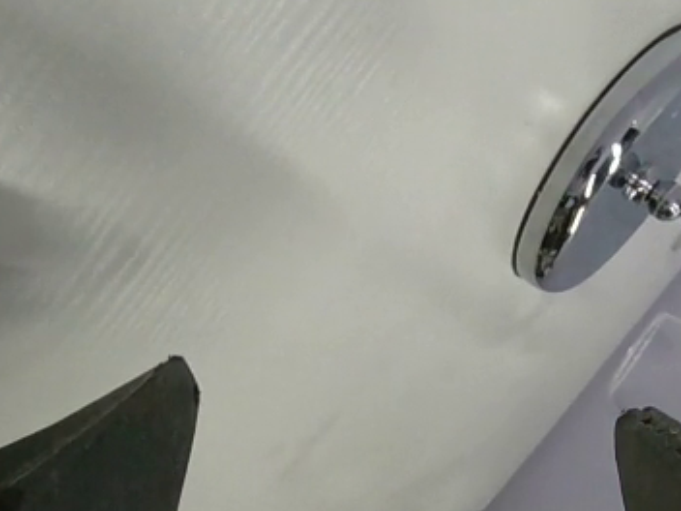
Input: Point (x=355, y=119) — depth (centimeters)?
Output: approx. 19.6 cm
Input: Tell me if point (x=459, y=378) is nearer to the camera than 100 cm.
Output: yes
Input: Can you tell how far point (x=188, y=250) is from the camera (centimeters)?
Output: approx. 18.0 cm
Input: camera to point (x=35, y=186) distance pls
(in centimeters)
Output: approx. 13.9 cm
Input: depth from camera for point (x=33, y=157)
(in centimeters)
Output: approx. 13.6 cm
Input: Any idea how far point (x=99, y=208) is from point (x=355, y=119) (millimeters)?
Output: approx. 70 mm
